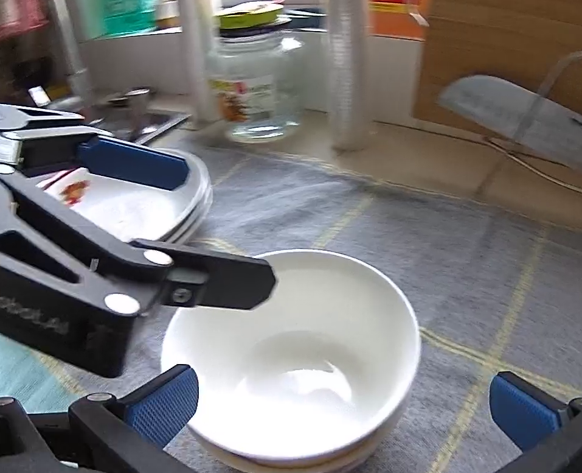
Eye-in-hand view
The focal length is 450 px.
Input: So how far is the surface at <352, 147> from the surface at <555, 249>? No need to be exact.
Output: Roughly 10 inches
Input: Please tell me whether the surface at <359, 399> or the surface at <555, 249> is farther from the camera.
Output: The surface at <555, 249>
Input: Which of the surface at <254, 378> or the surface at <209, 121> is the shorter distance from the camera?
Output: The surface at <254, 378>
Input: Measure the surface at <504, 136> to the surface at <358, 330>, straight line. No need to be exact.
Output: Roughly 10 inches
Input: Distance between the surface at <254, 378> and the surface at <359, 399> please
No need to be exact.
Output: Roughly 2 inches
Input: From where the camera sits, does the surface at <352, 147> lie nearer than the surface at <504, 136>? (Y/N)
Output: N
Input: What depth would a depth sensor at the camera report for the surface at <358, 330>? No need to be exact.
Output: Roughly 9 inches
